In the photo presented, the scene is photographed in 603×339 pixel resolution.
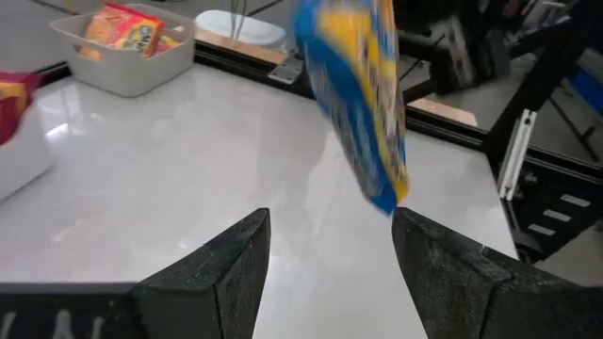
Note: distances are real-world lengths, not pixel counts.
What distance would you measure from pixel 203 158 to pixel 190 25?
12.12 inches

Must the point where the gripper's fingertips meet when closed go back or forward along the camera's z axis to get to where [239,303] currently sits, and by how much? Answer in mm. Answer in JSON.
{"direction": "back", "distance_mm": 36}

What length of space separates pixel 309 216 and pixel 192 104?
28.7cm

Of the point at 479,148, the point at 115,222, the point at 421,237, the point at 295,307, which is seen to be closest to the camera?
the point at 421,237

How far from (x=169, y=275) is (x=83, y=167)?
38.2cm

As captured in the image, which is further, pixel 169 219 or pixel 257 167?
pixel 257 167

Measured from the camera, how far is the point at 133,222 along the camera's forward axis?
1.043 ft

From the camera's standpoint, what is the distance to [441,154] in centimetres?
53.4

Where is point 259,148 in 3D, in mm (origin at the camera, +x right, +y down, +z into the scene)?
(-65, -36, 451)

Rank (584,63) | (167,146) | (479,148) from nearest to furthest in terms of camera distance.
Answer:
(167,146)
(479,148)
(584,63)

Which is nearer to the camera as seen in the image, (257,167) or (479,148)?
(257,167)

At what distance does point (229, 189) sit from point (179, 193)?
0.190 feet

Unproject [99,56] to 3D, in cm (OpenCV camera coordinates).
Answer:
(-30.0, -16.9, 44.2)

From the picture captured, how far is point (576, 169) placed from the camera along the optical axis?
0.561m

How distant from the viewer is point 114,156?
384mm

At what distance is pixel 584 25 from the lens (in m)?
0.411

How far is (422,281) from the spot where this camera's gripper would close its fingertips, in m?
0.036

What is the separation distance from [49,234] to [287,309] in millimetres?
241

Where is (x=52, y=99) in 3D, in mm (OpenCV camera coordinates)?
(-372, -108, 446)

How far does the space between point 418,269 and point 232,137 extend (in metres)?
0.407

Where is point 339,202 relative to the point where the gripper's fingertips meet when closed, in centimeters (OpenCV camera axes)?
(3.6, 2.1, 28.9)

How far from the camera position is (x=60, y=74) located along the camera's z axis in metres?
0.484

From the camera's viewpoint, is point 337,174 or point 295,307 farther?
point 337,174

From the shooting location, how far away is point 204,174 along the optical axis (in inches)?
15.34

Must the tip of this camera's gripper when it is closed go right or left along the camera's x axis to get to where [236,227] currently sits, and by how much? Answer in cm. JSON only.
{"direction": "left", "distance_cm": 2.9}

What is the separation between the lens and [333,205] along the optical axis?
0.391 meters

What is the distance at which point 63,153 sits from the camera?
0.372 meters
